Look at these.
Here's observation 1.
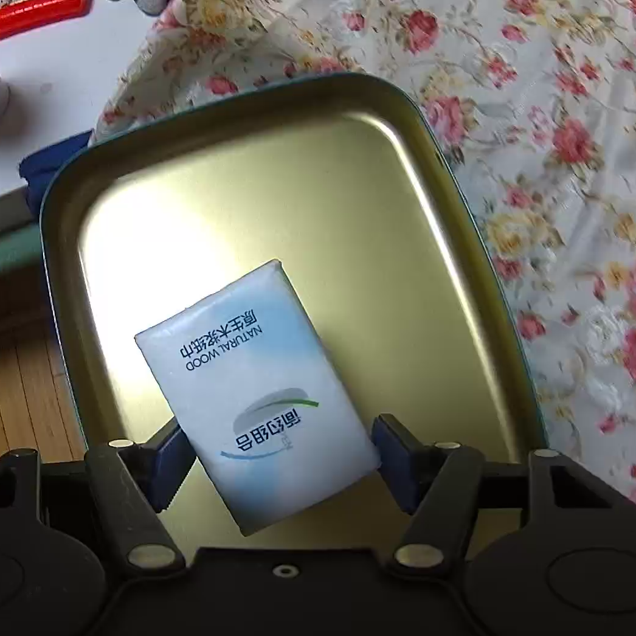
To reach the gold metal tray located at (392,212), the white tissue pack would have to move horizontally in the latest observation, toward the right.
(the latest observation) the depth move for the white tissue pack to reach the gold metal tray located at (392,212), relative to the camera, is farther
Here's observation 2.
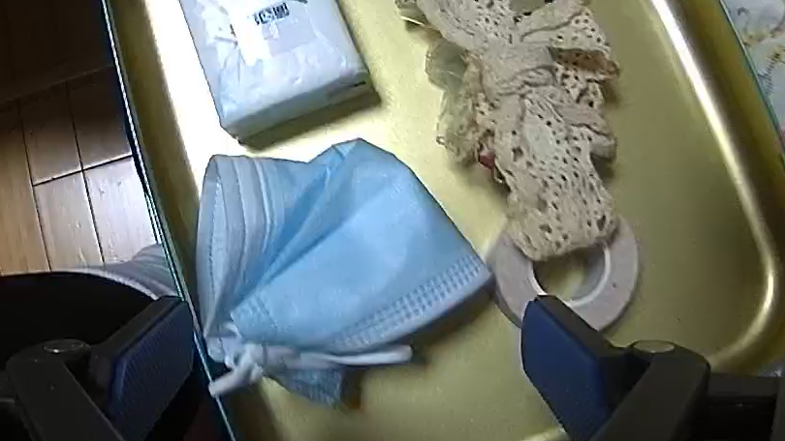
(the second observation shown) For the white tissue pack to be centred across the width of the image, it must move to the right.
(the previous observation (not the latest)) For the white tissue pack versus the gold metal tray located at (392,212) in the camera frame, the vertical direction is down.
